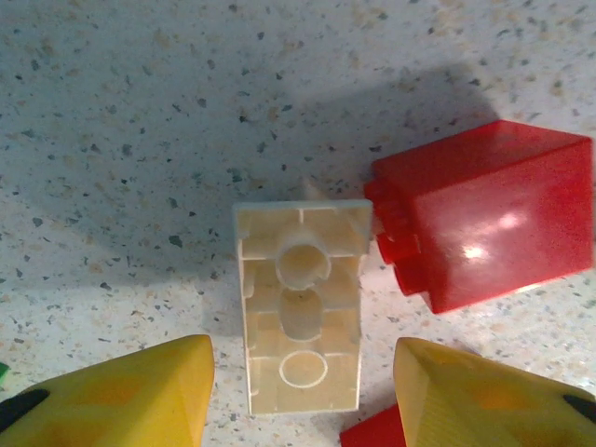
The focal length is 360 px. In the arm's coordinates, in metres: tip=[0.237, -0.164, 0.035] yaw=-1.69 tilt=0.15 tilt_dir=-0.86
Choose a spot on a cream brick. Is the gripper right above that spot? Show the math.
Cream brick: pixel (303, 307)
Spot straight below the gripper: (301, 344)
Gap right in the image ≈ 0.001 m
Gap up in the image ≈ 0.010 m
Image right, in the arm's axes = (cos(yaw), sin(yaw)) = (cos(-1.69), sin(-1.69)) = (-0.119, -0.993)
Image up, in the arm's axes = (-sin(yaw), cos(yaw)) = (0.993, -0.119)
Move = gap right · image right + gap up · image up = 0.001 · (-0.119, -0.993) + 0.010 · (0.993, -0.119) = (0.010, -0.002) m
New position = tip + move = (0.237, -0.164) + (0.010, -0.002) = (0.247, -0.166) m
Length of the move = √(0.010² + (-0.002)²) = 0.010 m
Lined up (within 0.02 m)? 0.010 < 0.02, so yes
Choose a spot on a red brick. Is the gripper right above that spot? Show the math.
Red brick: pixel (484, 218)
Spot straight below the gripper: (301, 344)
Gap right in the image ≈ 0.039 m
Gap up in the image ≈ 0.038 m
Image right, in the arm's axes = (cos(yaw), sin(yaw)) = (cos(-1.69), sin(-1.69)) = (-0.119, -0.993)
Image up, in the arm's axes = (-sin(yaw), cos(yaw)) = (0.993, -0.119)
Move = gap right · image right + gap up · image up = 0.039 · (-0.119, -0.993) + 0.038 · (0.993, -0.119) = (0.033, -0.043) m
New position = tip + move = (0.237, -0.164) + (0.033, -0.043) = (0.270, -0.207) m
Length of the move = √(0.033² + (-0.043)²) = 0.054 m
Lined up (within 0.02 m)? 0.054 ≥ 0.02, so no
